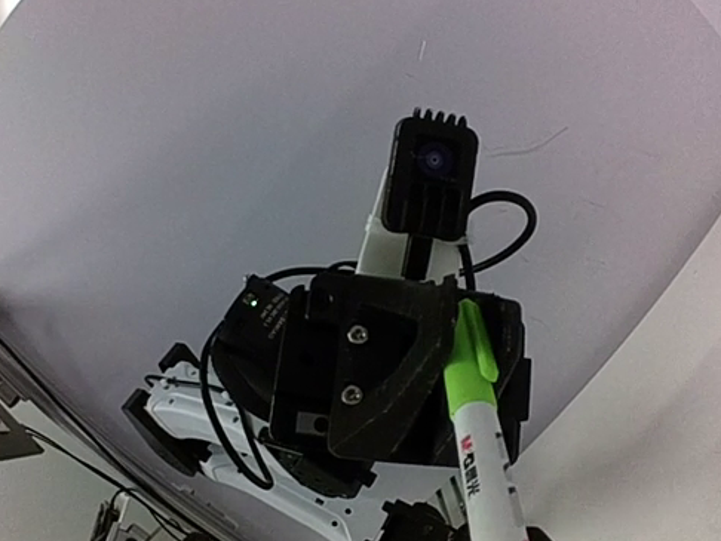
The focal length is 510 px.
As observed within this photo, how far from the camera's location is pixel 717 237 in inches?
22.95

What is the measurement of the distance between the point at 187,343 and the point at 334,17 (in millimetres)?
456

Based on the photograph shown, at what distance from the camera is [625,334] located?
2.134 ft

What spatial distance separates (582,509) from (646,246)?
36.9cm

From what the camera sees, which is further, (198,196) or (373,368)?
(198,196)

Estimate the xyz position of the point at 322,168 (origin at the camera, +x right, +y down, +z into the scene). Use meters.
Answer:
(-0.046, -0.124, 0.612)

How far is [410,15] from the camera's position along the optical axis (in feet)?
1.926

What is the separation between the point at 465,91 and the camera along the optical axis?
23.75 inches

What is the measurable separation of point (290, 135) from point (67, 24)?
14.22 inches

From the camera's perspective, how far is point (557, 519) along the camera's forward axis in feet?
1.614

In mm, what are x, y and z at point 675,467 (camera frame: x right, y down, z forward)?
(306, 187, 404)

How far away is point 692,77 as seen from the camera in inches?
23.83

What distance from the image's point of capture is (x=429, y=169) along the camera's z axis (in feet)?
0.679

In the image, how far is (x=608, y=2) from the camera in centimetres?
58.9

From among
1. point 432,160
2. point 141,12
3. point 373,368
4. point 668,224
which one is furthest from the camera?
point 668,224

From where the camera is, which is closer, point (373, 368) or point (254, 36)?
point (373, 368)

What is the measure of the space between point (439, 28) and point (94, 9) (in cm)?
45.9

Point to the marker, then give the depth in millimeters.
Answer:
(496, 504), 80 millimeters
